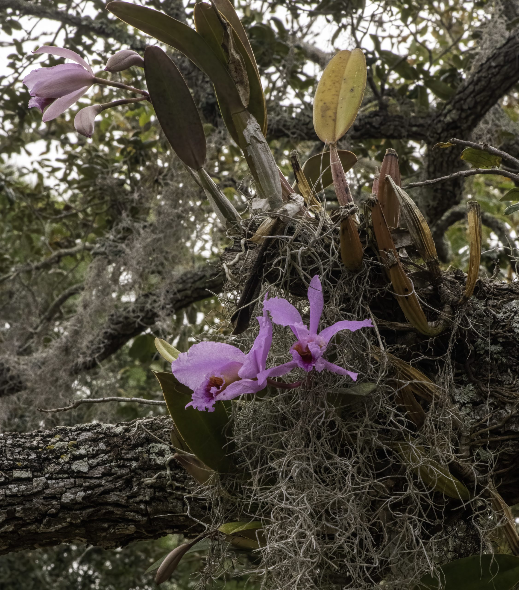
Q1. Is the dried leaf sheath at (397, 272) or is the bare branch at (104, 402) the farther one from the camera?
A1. The bare branch.

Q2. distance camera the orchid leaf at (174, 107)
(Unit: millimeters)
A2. 997 mm.

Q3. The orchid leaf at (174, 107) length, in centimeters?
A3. 15.5 cm.

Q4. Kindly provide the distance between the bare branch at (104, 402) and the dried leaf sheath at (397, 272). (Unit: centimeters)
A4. 42.8 cm.

